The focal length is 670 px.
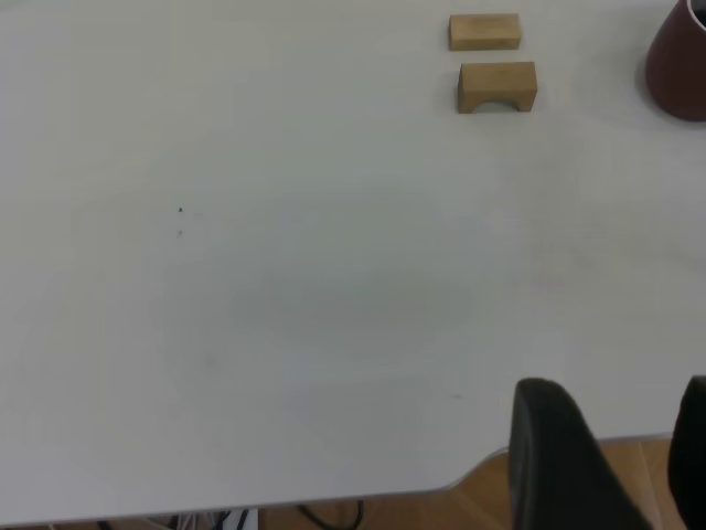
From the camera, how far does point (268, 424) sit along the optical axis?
0.467 meters

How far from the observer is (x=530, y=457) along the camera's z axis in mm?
98

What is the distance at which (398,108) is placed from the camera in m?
0.584

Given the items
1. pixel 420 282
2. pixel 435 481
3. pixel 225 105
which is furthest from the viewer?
pixel 225 105

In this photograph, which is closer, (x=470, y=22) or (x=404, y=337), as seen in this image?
(x=404, y=337)

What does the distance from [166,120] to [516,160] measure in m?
0.300

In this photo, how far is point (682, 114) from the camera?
56.7 centimetres

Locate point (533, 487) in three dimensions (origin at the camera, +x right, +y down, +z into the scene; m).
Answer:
(0.023, 0.028, 0.090)

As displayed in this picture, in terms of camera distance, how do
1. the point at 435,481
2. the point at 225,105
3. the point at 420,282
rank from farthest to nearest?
the point at 225,105 → the point at 420,282 → the point at 435,481

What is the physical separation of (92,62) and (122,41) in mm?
35

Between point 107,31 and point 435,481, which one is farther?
point 107,31

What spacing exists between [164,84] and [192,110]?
0.041 metres

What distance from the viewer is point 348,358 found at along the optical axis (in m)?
0.486

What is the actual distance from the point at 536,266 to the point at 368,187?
147 millimetres

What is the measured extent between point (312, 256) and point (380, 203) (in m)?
0.071

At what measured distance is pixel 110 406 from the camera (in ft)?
1.565

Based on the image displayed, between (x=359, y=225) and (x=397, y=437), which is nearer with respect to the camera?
(x=397, y=437)

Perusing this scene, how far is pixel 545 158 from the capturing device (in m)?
0.556

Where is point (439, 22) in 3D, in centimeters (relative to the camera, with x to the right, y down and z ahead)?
(7.3, -23.0, 62.5)

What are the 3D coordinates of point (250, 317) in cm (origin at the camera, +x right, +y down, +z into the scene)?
(-8.1, 3.3, 50.3)

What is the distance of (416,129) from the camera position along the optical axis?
57.3 cm

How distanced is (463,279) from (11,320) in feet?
1.113

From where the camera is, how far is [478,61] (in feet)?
1.984
